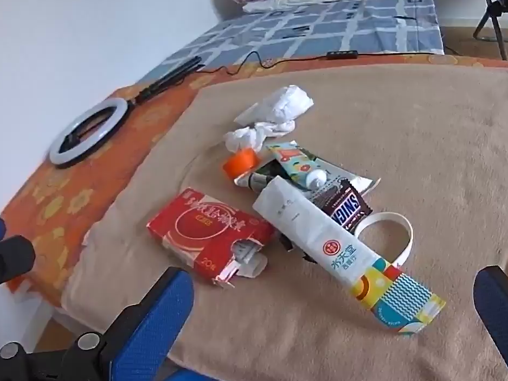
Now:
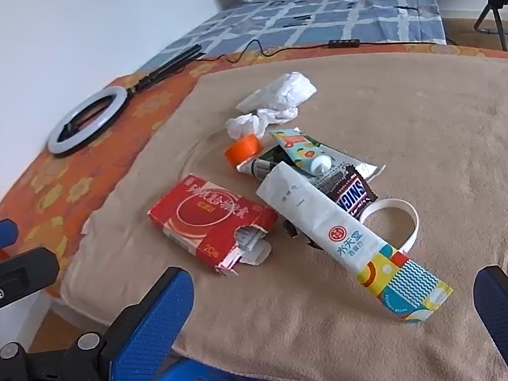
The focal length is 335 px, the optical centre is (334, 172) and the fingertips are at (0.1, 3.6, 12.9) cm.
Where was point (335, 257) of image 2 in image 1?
[330, 271]
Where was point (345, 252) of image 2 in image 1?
[339, 265]
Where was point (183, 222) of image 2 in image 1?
[181, 235]
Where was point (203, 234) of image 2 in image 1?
[200, 247]
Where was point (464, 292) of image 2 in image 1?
[457, 304]
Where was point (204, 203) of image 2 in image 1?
[202, 216]
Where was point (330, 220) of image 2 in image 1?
[325, 234]
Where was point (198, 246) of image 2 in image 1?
[195, 258]
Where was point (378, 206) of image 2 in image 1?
[373, 219]
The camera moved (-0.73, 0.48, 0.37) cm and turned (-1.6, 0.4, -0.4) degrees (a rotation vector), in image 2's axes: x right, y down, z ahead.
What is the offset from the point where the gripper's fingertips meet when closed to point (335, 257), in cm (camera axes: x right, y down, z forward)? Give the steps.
Same point in image 1: (330, 271)
Lens distortion: small
Corrected for the turn = (330, 271) rotated by (1.6, -0.4, 0.4) degrees = (327, 261)
Parallax in x = 327 − 335 = -8 px, too small to triangulate
Depth by eye ≈ 25.9 cm
Right of the camera ≈ 0.1 cm
Down from the camera ≈ 6.8 cm
From the fingertips = (right, down, depth) − fingertips = (0.1, 6.8, 25.9) − (0.1, 3.6, 12.9) = (0.0, 3.2, 13.0) cm
If I closed now, would that point be between the fingertips? no
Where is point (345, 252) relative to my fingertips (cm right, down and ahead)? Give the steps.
Same point in image 1: (339, 265)
Lens distortion: small
Corrected for the turn = (339, 265) rotated by (1.6, -0.4, 0.4) degrees = (336, 255)
Parallax in x = 336 − 345 = -9 px, too small to triangulate
Depth by eye ≈ 25.7 cm
Right of the camera ≈ 0.9 cm
Down from the camera ≈ 6.3 cm
From the fingertips = (right, down, depth) − fingertips = (0.9, 6.3, 25.7) − (0.1, 3.6, 12.9) = (0.8, 2.7, 12.8) cm
If I closed now, would that point be between the fingertips? no
